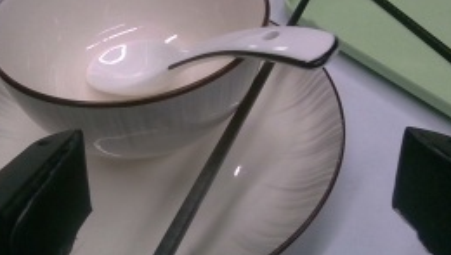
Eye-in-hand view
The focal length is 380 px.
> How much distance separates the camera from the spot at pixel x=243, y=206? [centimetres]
approximately 17.0 cm
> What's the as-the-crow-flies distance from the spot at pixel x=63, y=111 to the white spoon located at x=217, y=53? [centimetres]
approximately 5.7 cm
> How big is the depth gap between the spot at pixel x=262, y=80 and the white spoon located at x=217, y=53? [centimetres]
approximately 7.5 cm
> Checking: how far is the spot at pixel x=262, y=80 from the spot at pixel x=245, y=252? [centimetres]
approximately 9.9 cm
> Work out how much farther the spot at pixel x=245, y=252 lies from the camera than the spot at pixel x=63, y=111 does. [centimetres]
approximately 2.3 cm
